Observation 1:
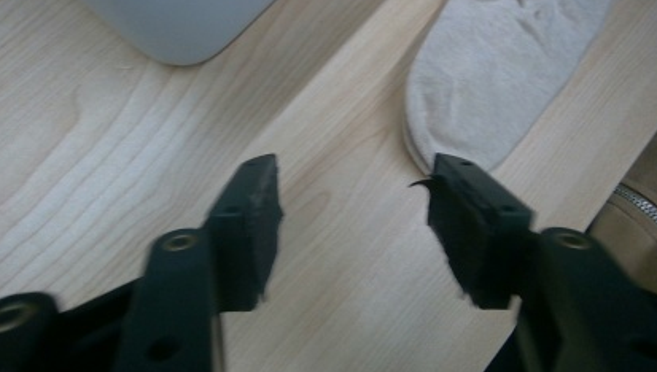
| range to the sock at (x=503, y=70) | 21 centimeters |
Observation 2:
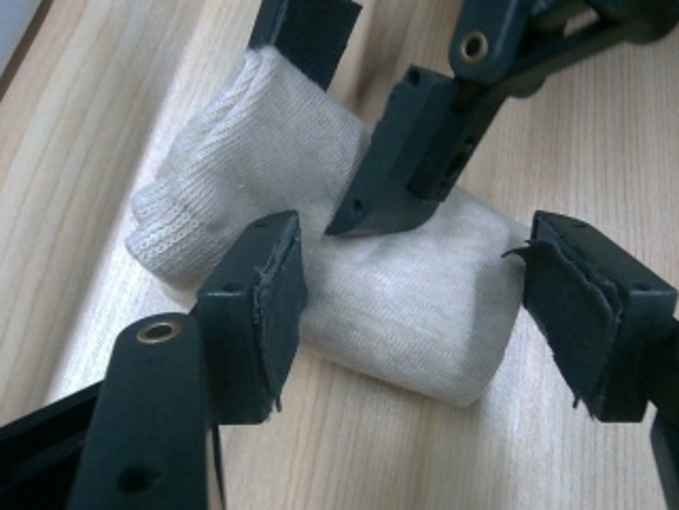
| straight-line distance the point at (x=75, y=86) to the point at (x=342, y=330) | 11 centimeters |
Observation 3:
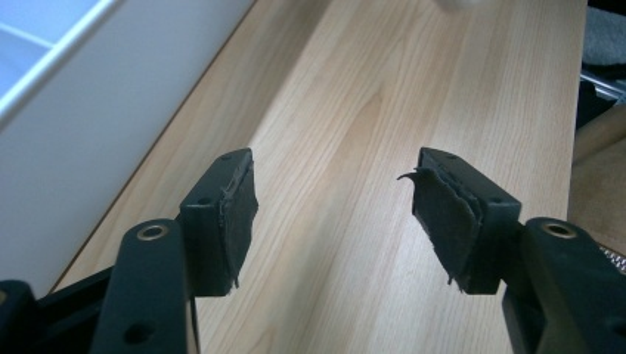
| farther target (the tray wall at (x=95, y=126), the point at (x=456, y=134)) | The point at (x=456, y=134) |
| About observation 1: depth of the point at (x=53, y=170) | 17 centimeters |
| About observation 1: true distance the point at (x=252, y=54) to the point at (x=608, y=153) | 22 centimeters |
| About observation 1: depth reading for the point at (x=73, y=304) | 16 centimeters |
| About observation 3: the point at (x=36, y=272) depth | 12 centimeters |
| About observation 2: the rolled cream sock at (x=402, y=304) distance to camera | 10 centimeters |
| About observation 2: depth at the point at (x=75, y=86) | 15 centimeters |
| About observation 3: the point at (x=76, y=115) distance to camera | 11 centimeters |
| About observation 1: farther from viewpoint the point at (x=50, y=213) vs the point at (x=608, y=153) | The point at (x=608, y=153) |
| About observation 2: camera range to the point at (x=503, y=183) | 13 centimeters |
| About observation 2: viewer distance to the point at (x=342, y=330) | 10 centimeters |
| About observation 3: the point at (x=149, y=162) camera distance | 17 centimeters |
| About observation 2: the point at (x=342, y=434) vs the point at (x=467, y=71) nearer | The point at (x=467, y=71) |
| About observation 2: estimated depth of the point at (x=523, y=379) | 12 centimeters |
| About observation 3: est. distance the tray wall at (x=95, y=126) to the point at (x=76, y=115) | 1 centimeter |
